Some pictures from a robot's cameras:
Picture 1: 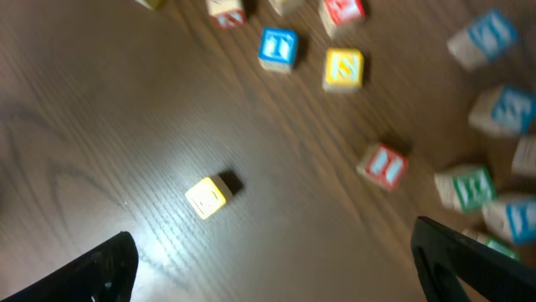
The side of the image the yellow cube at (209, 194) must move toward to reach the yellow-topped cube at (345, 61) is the right.
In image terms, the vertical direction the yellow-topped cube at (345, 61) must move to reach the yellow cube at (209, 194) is down.
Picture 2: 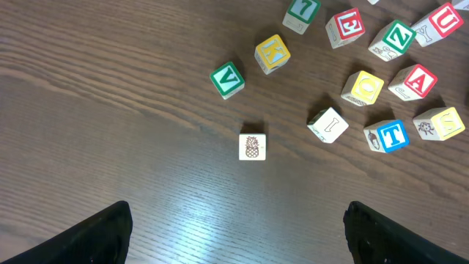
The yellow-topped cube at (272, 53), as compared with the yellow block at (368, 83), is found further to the left in the image.
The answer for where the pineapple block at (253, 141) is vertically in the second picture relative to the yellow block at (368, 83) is down.
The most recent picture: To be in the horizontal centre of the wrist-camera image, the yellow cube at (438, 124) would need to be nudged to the left.
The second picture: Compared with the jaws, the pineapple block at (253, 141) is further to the right in the image.
